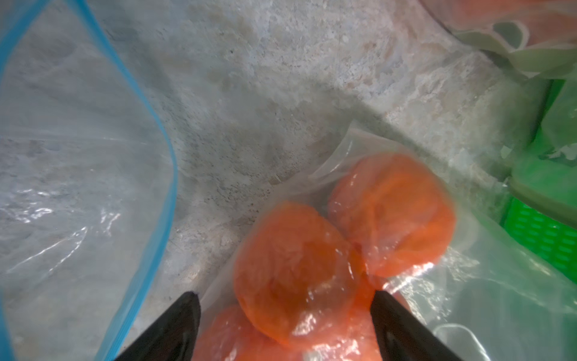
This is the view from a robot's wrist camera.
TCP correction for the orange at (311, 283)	right by 1.3 cm and up by 0.2 cm
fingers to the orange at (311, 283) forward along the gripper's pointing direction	0.6 cm
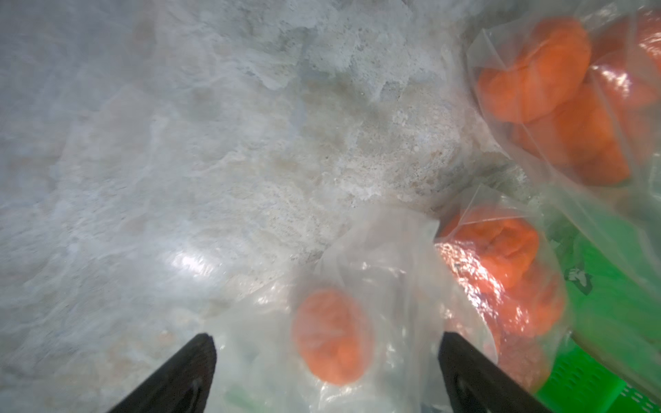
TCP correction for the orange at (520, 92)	right by 14.3 cm and up by 8.4 cm
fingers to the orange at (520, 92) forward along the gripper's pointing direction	12.7 cm
